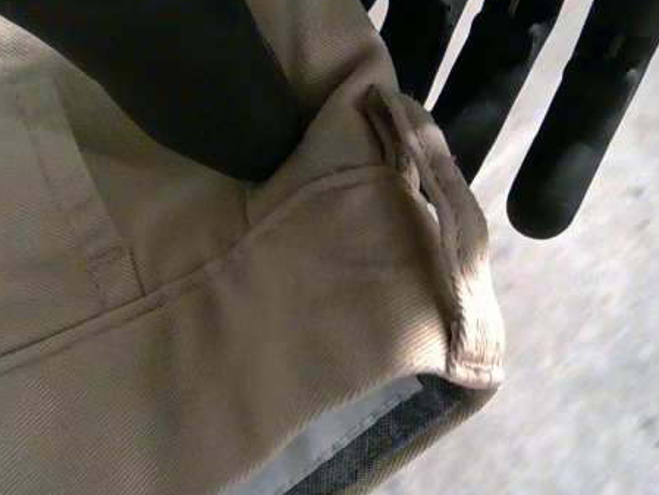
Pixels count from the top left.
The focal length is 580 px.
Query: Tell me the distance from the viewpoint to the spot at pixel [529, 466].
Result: approximately 67.2 cm
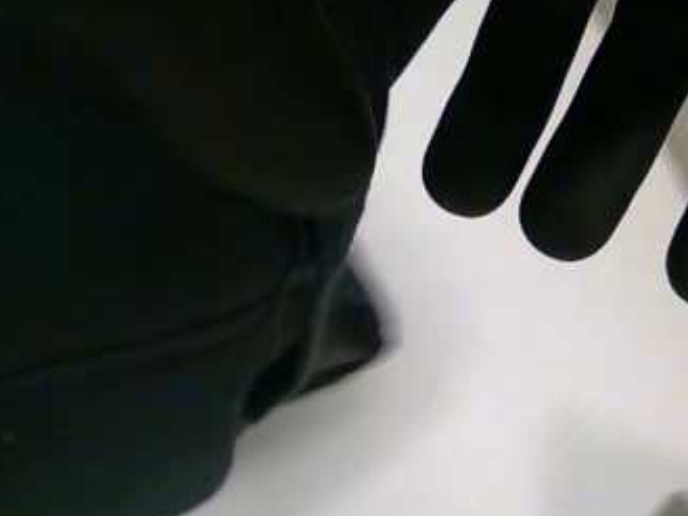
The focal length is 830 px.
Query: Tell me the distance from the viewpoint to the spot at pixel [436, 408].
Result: approximately 30.2 cm
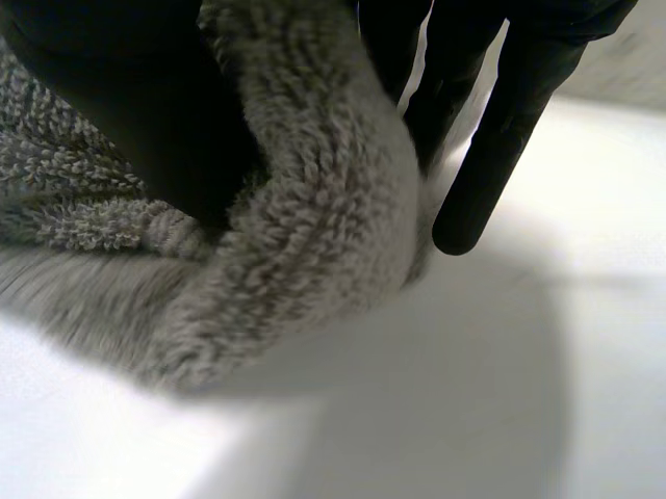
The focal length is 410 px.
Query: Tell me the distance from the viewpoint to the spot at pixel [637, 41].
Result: approximately 48.8 cm
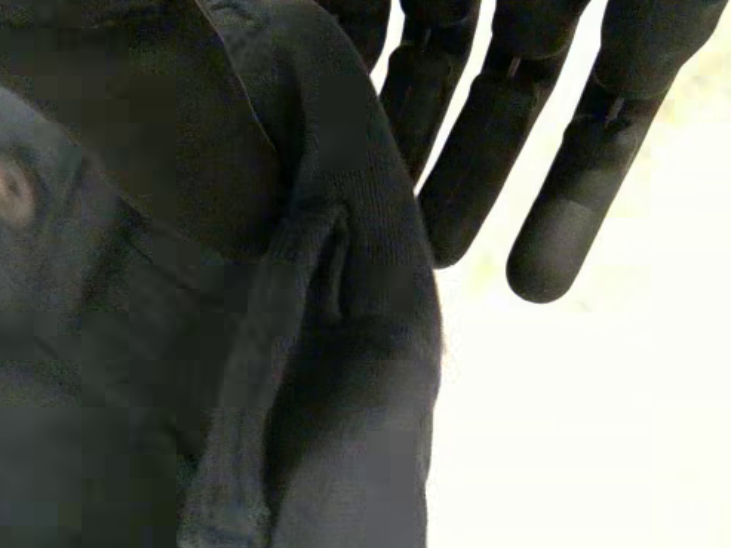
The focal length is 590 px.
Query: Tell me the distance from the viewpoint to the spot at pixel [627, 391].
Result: approximately 62.2 cm
